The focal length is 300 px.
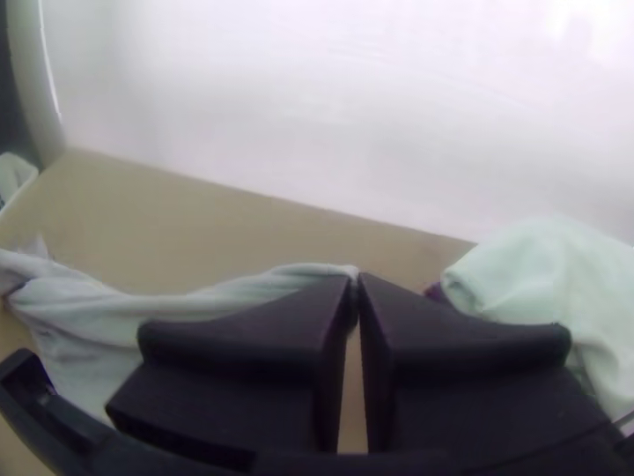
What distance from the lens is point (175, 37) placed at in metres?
0.44

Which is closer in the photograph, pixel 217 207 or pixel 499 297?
pixel 499 297

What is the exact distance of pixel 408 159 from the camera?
49.5 cm

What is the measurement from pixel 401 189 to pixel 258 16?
40.2 cm

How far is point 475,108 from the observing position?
397mm

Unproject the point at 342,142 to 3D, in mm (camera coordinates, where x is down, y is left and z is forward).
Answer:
(-167, -44, 510)

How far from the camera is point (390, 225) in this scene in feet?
1.54

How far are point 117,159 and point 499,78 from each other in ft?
2.50

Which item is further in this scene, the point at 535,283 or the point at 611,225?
the point at 611,225

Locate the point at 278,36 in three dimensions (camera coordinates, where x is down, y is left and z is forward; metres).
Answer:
(-0.317, 0.072, 0.405)

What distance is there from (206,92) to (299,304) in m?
0.58

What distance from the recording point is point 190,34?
43.3 centimetres

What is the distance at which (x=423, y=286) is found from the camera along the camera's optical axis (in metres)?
0.39

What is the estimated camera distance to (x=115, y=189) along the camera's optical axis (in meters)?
0.49

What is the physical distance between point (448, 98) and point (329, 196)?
29.2 centimetres

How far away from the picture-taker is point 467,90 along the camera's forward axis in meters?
0.38

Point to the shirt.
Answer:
(161, 308)

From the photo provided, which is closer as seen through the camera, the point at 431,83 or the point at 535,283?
the point at 535,283
